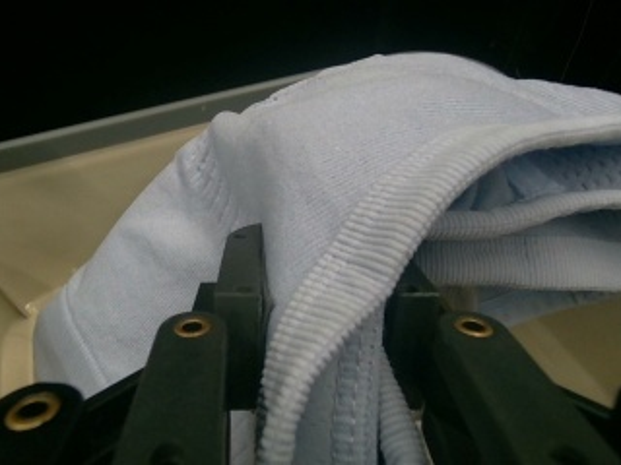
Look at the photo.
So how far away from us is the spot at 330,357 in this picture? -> 0.068 m
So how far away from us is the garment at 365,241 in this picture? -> 0.075 m
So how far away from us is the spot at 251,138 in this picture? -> 0.102 m
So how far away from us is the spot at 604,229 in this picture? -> 0.111 m
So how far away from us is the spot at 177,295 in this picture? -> 0.116 m
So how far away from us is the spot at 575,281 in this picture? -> 0.111 m
